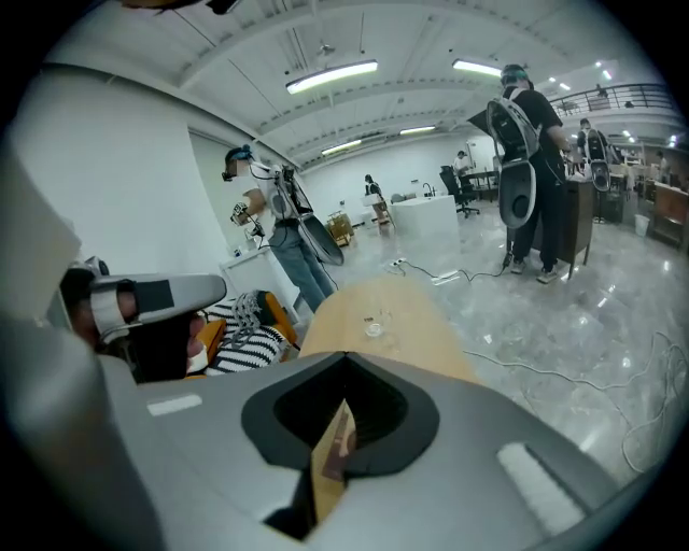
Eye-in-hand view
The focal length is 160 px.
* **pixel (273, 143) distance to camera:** 290 centimetres.
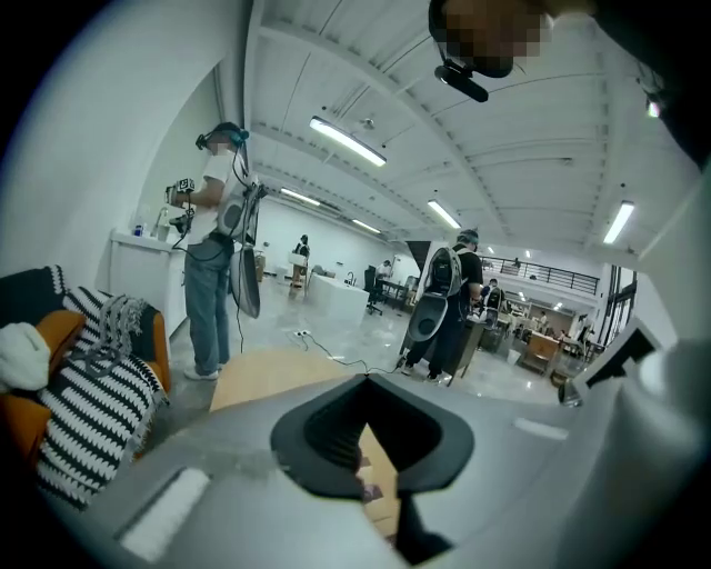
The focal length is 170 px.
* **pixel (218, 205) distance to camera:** 60 centimetres.
